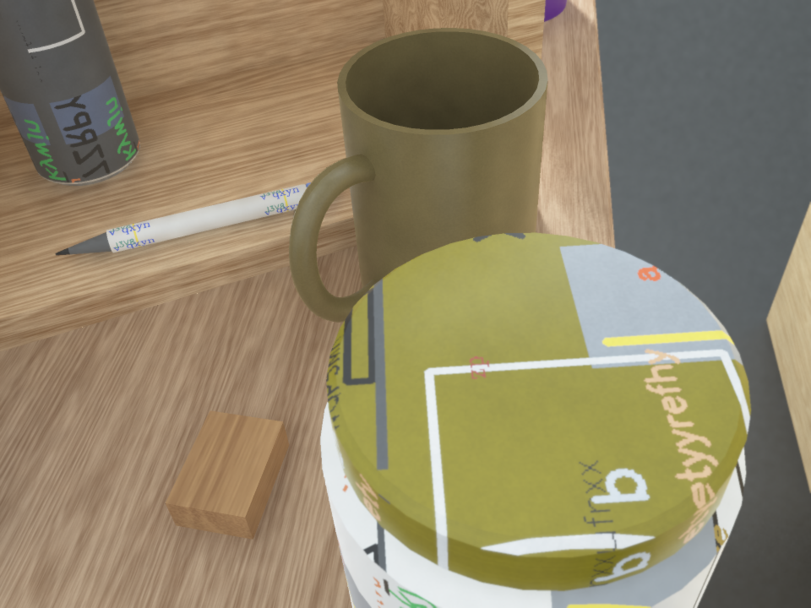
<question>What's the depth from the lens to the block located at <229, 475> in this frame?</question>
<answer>Looks like 0.284m.</answer>
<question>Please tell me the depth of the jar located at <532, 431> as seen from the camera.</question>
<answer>The depth is 0.137m.</answer>
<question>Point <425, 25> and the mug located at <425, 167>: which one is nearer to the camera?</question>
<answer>The mug located at <425, 167> sits closer.</answer>
